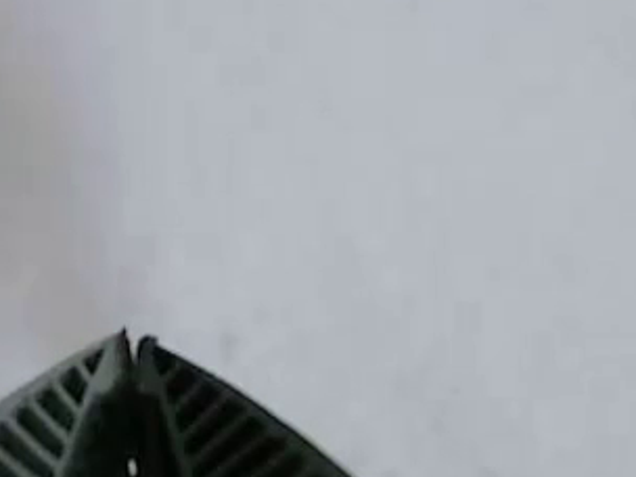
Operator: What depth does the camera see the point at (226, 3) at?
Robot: Roughly 15.3 centimeters from the viewpoint.
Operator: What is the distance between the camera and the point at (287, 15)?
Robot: I'd estimate 15.5 centimeters.
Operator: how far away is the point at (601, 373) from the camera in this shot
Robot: It's 16.5 centimeters away.
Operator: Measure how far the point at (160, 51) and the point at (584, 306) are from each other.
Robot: About 8.1 centimeters apart.
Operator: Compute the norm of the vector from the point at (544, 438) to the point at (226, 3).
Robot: Close to 8.8 centimeters.
